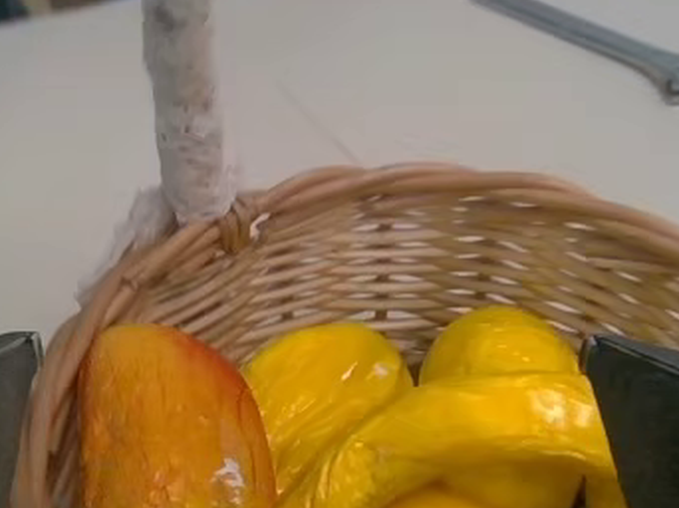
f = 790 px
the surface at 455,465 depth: 0.186 m.
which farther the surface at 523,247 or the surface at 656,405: The surface at 523,247.
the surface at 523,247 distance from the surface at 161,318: 0.116 m.
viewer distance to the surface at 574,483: 0.202 m.
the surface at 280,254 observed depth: 0.235 m.
